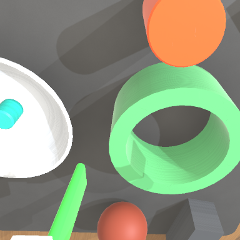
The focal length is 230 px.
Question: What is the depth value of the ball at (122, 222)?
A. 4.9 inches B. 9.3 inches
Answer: B.

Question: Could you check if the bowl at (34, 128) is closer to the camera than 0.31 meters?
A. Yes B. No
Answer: A.

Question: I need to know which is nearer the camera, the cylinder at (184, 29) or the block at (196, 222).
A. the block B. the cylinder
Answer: B.

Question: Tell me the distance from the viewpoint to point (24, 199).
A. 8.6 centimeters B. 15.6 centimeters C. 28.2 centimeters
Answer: C.

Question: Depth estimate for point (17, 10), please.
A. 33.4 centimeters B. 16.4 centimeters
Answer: B.

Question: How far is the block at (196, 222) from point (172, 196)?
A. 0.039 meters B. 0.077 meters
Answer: A.

